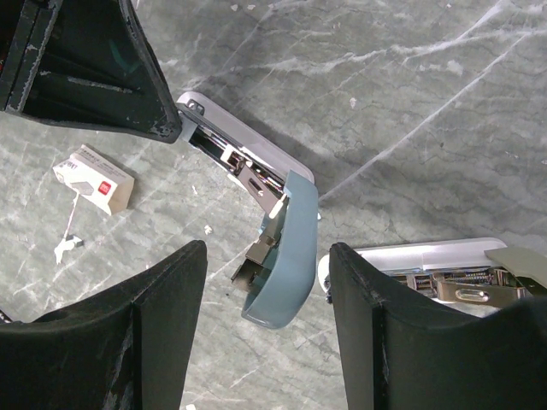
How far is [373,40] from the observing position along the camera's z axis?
19.9 centimetres

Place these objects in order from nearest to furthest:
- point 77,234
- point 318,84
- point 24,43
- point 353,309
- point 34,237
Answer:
point 353,309 < point 24,43 < point 318,84 < point 77,234 < point 34,237

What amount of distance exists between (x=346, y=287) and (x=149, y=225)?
21.3cm

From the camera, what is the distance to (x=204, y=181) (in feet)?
0.848

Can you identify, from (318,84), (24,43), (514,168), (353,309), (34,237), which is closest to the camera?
(353,309)

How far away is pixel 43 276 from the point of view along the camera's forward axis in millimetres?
348

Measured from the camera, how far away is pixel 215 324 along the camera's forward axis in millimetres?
282

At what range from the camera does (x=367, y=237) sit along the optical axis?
223 mm

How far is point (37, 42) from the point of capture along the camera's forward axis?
0.459 feet

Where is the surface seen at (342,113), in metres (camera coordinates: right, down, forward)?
(0.040, -0.053, 0.214)

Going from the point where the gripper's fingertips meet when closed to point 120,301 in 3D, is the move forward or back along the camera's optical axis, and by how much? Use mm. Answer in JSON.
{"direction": "back", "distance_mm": 63}

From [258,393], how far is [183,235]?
0.132m

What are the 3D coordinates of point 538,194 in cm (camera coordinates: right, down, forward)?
(13.5, -0.5, 18.5)

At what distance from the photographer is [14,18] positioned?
0.139m

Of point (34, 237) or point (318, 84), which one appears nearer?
point (318, 84)

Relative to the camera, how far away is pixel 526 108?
0.179 meters

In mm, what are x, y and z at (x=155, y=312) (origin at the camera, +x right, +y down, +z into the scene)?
(-29, 26, 91)

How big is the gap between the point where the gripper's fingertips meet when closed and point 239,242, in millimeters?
111

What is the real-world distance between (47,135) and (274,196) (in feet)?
0.746

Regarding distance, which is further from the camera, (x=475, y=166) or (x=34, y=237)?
(x=34, y=237)

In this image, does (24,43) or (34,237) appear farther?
(34,237)

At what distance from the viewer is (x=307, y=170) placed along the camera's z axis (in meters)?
0.224

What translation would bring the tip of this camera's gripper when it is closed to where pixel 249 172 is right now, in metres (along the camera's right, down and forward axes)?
(-0.010, -0.035, 0.054)

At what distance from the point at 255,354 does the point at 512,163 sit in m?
0.209

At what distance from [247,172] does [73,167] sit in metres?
0.150

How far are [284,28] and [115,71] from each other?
0.100m

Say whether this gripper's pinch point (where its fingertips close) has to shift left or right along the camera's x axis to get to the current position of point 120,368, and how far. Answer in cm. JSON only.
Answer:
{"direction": "left", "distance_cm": 2.7}
